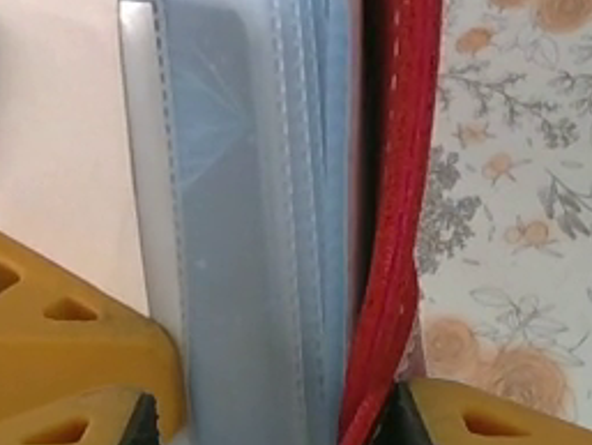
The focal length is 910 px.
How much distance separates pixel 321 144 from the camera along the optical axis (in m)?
0.089

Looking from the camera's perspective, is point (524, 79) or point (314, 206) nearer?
point (314, 206)

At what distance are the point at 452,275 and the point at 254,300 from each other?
13.80 inches

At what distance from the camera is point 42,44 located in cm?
10.5

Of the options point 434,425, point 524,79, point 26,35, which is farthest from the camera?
point 524,79

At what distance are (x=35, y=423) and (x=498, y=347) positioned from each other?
34.7 centimetres

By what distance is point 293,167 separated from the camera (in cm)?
9.0

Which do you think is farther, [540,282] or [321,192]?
[540,282]

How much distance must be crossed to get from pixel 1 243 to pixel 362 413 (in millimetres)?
59

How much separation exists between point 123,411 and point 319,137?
31mm

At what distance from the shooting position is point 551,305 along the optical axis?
0.406m

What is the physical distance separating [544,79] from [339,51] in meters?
0.410

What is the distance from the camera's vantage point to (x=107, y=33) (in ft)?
0.317

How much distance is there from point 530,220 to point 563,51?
0.102 meters

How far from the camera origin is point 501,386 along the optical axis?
401mm

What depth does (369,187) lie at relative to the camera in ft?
0.310

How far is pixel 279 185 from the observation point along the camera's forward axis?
0.302ft

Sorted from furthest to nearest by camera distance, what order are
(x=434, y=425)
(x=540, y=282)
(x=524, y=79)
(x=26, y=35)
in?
(x=524, y=79) > (x=540, y=282) > (x=26, y=35) > (x=434, y=425)

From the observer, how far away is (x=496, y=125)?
18.72 inches

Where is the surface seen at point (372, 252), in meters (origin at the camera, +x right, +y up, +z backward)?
(0.008, -0.003, -0.094)

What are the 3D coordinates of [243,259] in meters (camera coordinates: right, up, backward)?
(-0.006, -0.004, -0.100)

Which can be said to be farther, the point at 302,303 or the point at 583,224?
the point at 583,224

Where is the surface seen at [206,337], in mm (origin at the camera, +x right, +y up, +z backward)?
(-11, -13, -109)
